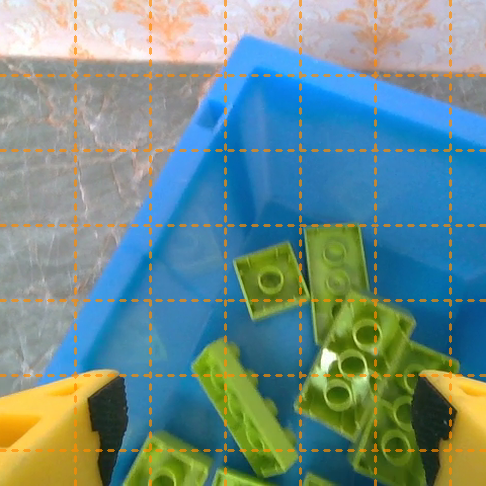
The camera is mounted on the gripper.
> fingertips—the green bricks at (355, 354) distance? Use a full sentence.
The distance separating the green bricks at (355, 354) from the fingertips is 106 mm.
